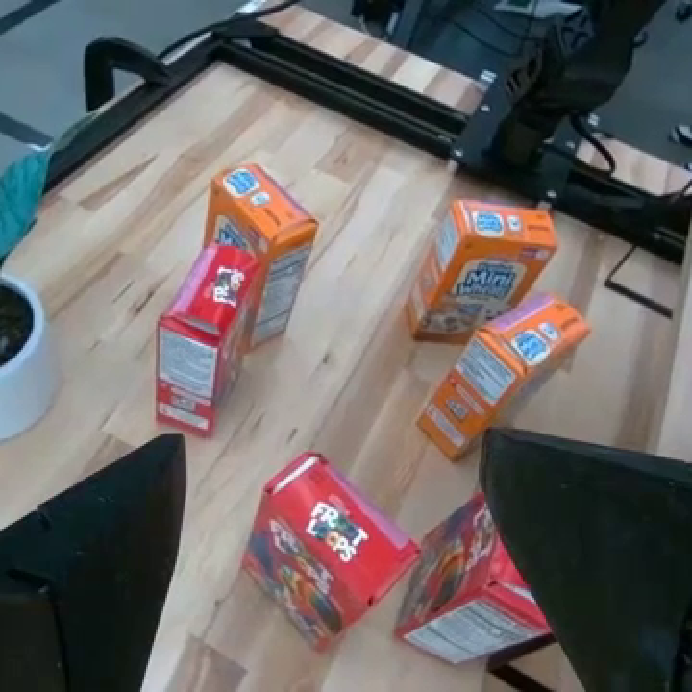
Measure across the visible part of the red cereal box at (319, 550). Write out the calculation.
Real size ≈ 7.4 cm
Endpoints: (264, 495), (374, 605)
Size in pixels = √((374 − 264)² + (605 − 495)²) = 156 px
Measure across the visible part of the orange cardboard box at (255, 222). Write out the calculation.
Real size ≈ 11.1 cm
Endpoints: (233, 169), (291, 306)
Size in pixels = √((291 − 233)² + (306 − 169)²) = 149 px
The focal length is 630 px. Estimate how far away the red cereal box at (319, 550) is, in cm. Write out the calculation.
Depth = focal length × real size / size in pixels = 630 × 7.4 / 156 = 29.9 cm
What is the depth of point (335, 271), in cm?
57.5
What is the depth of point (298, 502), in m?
0.308
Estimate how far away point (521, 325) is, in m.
0.397
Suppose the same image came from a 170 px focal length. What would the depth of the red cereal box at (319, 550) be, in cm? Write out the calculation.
Depth = focal length × real size / size in pixels = 170 × 7.4 / 156 = 8.1 cm
